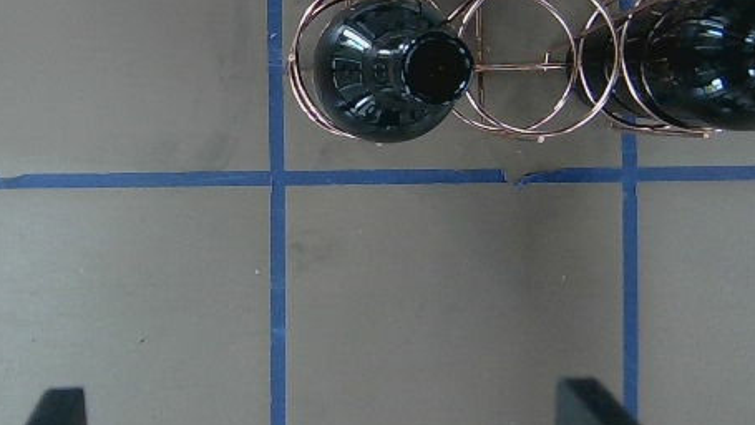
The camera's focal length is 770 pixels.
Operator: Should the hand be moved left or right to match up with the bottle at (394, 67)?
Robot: Compared with the jaws, the bottle at (394, 67) is off to the right.
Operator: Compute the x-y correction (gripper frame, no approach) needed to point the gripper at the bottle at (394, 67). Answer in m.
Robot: The sideways and vertical offset from the gripper's axis to the bottle at (394, 67) is 0.036 m right and 0.065 m up.
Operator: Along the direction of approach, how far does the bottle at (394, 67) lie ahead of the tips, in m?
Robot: The fingertips would draw even with the bottle at (394, 67) after a forward move of 0.124 m.
